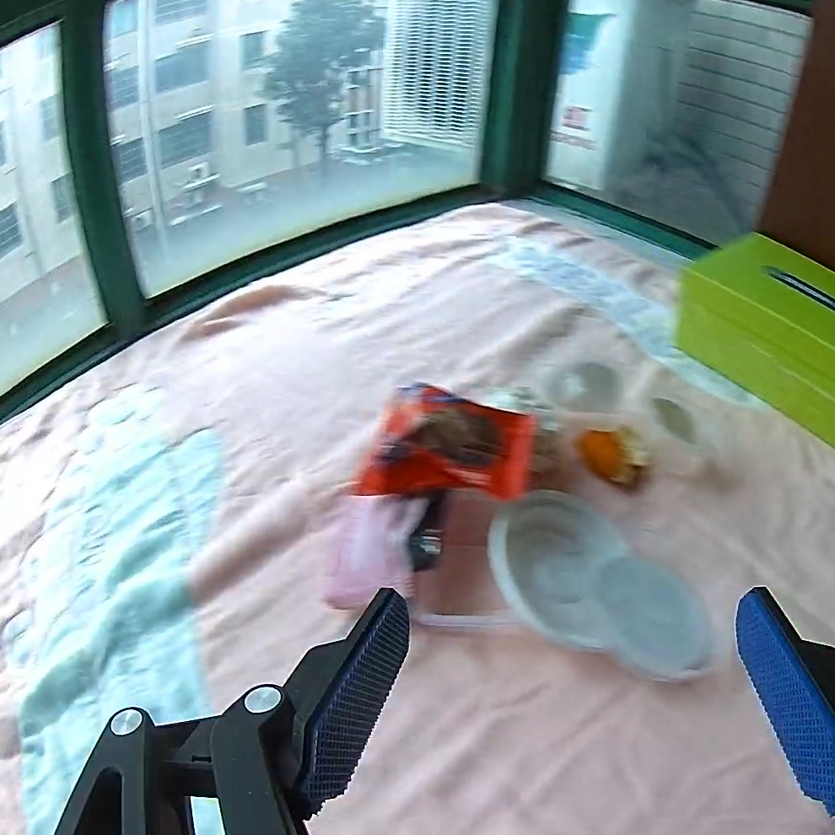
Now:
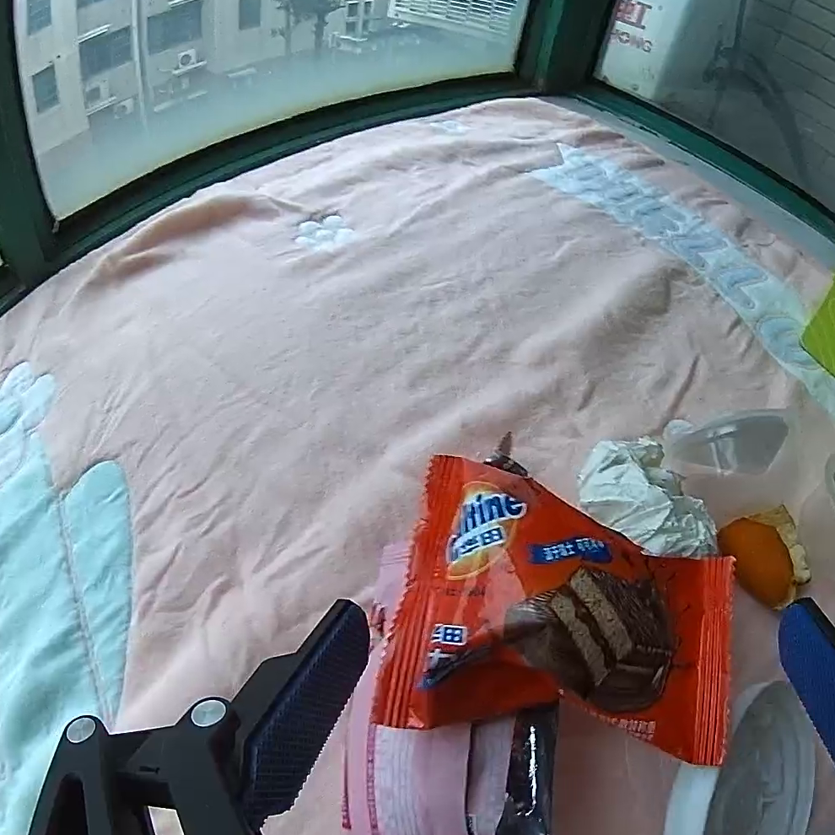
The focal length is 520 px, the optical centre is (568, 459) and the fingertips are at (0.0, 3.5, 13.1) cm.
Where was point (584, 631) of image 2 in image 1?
[448, 428]
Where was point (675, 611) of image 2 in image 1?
[503, 432]
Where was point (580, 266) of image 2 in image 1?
[509, 314]
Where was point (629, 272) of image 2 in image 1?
[542, 313]
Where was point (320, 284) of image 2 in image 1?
[340, 336]
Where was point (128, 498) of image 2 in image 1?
[221, 446]
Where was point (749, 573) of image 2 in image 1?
[594, 459]
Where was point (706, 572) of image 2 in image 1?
[522, 420]
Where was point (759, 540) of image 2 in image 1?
[600, 440]
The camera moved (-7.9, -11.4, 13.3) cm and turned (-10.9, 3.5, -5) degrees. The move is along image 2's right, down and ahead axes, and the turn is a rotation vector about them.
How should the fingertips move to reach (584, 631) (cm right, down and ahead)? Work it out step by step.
Same point in image 1: (448, 428)
Lens distortion: small
With the camera's turn undone = (448, 428) rotated by (10.9, -3.5, 5) degrees = (417, 313)
Parallax in y = 313 − 631 = -318 px
Pixels from centre = 313 − 459 = -146 px
Depth = (focal length × move down − pixels from centre × move ahead) ÷ parallax = (520 × (-11.4) − (-146) × 13.3) ÷ (-318) = (-5928 − (-1941.8)) ÷ (-318) = -3986.2 ÷ (-318) = 12.5 cm
Right of the camera ≈ 0.4 cm
Down from the camera ≈ 4.3 cm
Offset = (right, down, depth) − fingertips = (0.4, 4.3, 12.5) − (0.0, 3.5, 13.1) = (0.4, 0.8, -0.6) cm
If I closed now, would that point be between the fingertips? yes
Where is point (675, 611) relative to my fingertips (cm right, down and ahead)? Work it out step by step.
Same point in image 1: (503, 432)
Lens distortion: small
With the camera's turn undone = (503, 432) rotated by (10.9, -3.5, 5) degrees = (475, 323)
Parallax in y = 323 − 611 = -288 px
Pixels from centre = 323 − 459 = -136 px
Depth = (focal length × move down − pixels from centre × move ahead) ÷ parallax = (520 × (-11.4) − (-136) × 13.3) ÷ (-288) = (-5928 − (-1808.8)) ÷ (-288) = -4119.2 ÷ (-288) = 14.3 cm
Right of the camera ≈ 3.1 cm
Down from the camera ≈ 4.4 cm
Offset = (right, down, depth) − fingertips = (3.1, 4.4, 14.3) − (0.0, 3.5, 13.1) = (3.1, 0.9, 1.2) cm
If I closed now, would that point be between the fingertips? maybe
